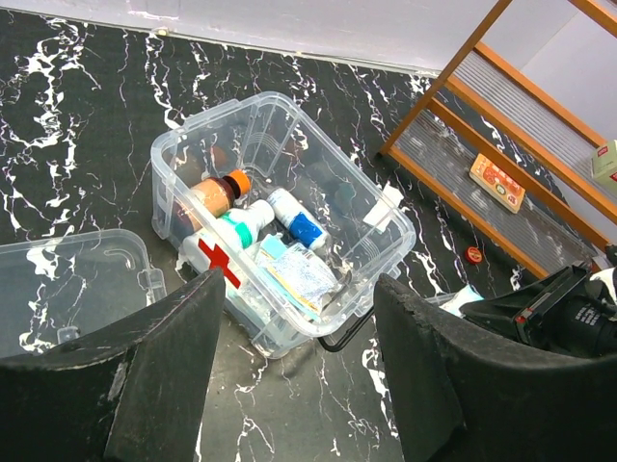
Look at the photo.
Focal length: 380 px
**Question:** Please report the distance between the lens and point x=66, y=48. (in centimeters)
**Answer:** 47.3 cm

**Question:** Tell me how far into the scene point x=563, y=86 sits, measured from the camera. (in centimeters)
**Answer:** 77.7 cm

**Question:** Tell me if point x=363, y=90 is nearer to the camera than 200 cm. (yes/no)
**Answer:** yes

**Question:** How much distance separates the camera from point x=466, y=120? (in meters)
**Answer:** 0.723 m

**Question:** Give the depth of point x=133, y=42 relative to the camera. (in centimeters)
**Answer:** 51.9 cm

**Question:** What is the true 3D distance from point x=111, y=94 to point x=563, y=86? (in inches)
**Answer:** 33.5 in

